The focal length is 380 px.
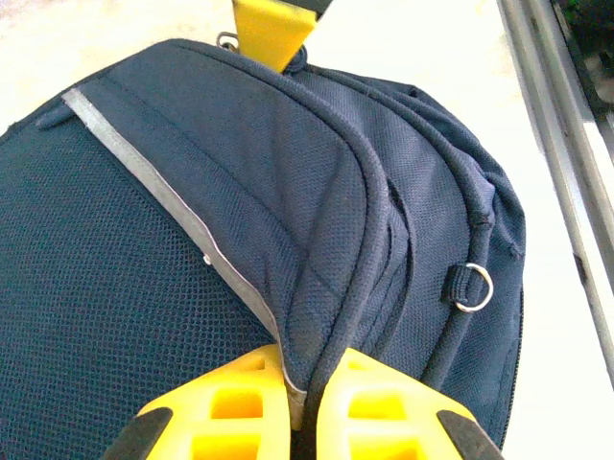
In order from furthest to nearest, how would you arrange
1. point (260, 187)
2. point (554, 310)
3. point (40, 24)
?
point (40, 24)
point (554, 310)
point (260, 187)

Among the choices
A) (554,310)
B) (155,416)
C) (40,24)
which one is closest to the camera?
(155,416)

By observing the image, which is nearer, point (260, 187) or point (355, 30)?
point (260, 187)

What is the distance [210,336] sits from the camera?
0.354 feet

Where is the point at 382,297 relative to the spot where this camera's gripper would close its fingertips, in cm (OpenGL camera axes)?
(2.2, 1.6, -1.2)

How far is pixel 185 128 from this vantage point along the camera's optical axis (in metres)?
0.134

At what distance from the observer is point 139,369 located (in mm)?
112

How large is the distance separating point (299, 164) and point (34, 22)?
1.757 ft

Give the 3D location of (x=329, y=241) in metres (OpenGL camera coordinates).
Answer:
(0.007, -0.002, -0.089)

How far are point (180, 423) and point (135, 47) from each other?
439mm

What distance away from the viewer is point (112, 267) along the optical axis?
129 millimetres

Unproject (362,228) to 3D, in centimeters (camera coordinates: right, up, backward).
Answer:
(1.4, 0.1, -8.7)

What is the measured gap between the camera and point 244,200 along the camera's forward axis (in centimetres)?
11.2

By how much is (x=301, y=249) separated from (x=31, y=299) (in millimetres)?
110

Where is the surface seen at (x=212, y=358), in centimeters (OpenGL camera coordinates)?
(-2.5, -3.5, -10.6)

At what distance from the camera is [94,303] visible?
127 mm

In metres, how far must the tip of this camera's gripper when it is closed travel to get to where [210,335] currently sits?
0.030

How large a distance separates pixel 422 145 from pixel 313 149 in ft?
0.159

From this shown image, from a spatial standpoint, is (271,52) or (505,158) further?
(505,158)

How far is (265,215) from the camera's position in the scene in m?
0.106

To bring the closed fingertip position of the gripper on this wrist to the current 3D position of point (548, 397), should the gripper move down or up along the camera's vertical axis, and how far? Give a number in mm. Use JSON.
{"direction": "down", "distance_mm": 54}

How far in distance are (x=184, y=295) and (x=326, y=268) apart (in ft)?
0.166

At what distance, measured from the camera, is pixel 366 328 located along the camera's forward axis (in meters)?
0.102

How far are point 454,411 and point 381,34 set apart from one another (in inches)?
14.08

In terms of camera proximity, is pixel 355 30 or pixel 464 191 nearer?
pixel 464 191

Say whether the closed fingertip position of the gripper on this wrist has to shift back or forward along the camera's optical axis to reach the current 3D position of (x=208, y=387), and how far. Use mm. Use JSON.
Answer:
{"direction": "back", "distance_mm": 22}

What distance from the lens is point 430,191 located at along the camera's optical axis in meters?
0.124
